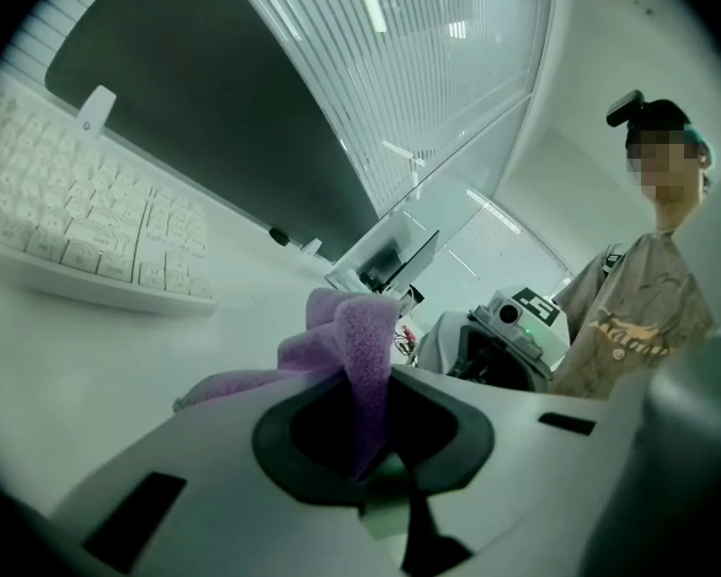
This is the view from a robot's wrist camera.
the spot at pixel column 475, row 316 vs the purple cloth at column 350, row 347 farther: The spot at pixel column 475, row 316
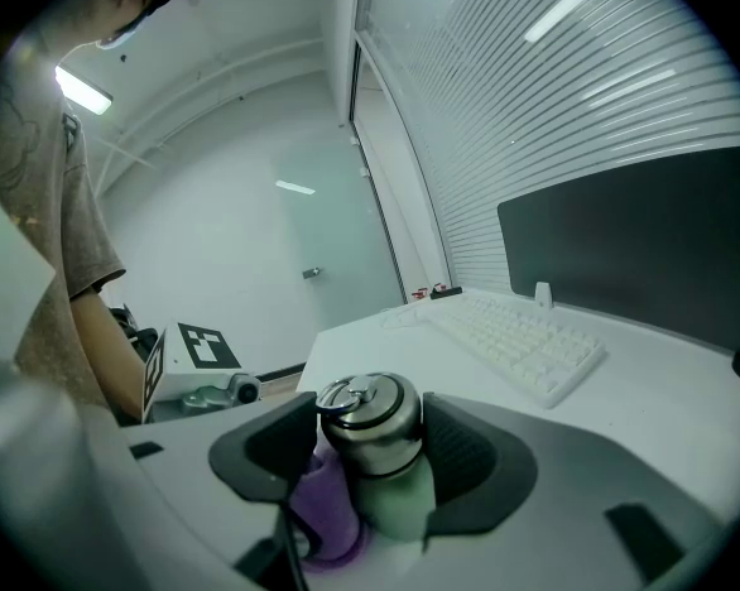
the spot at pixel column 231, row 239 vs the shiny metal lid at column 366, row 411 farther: The spot at pixel column 231, row 239
